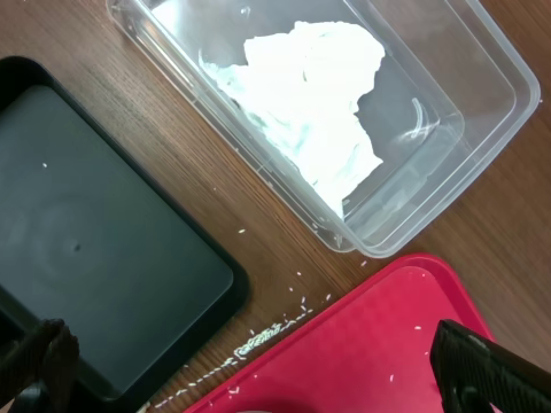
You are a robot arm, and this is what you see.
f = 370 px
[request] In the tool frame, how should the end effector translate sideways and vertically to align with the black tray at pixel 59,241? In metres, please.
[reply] left 0.170 m / down 0.096 m
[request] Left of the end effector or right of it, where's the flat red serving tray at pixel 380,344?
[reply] right
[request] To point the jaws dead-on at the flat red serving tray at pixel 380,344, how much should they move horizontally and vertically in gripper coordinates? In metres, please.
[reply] right 0.124 m / down 0.211 m
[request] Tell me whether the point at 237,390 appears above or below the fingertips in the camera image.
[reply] below
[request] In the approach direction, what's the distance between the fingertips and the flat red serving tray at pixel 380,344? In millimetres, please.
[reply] 199 mm
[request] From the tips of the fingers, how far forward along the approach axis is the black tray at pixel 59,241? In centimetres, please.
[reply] 20.5 cm
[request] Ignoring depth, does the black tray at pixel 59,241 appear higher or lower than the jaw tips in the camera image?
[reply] higher
